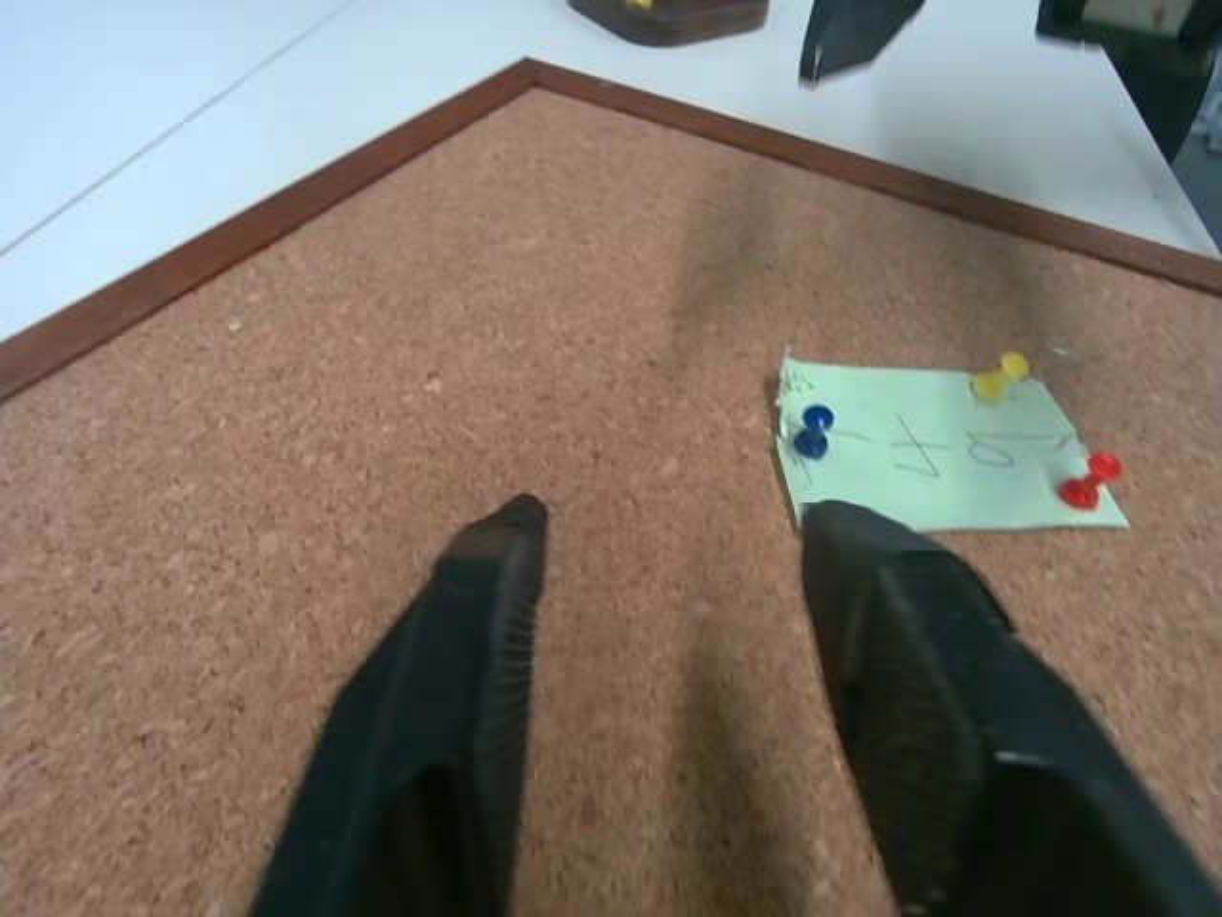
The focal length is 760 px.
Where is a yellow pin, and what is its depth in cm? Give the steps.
Pixel: (997, 381)
Edge pixels: (978, 396), (1024, 356)
Apparent size = √((1024 − 978)² + (396 − 356)²) = 61 px
Physical size ≈ 1.4 cm
Distance = focal length × physical size ÷ apparent size = 760 × 1.4 ÷ 61 = 17.4 cm
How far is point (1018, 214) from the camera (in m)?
0.252
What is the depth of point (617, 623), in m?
0.143
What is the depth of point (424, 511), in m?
0.159
